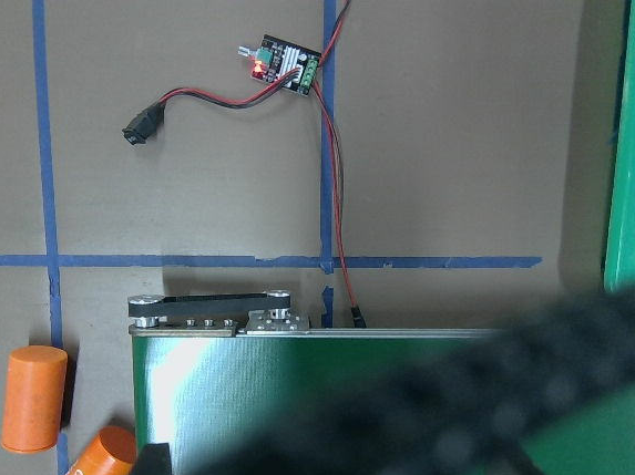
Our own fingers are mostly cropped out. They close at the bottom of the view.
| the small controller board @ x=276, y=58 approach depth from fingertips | 28.5 centimeters |
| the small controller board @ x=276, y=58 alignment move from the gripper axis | 2.0 centimeters to the left, then 19.9 centimeters up |
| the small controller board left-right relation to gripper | Left |
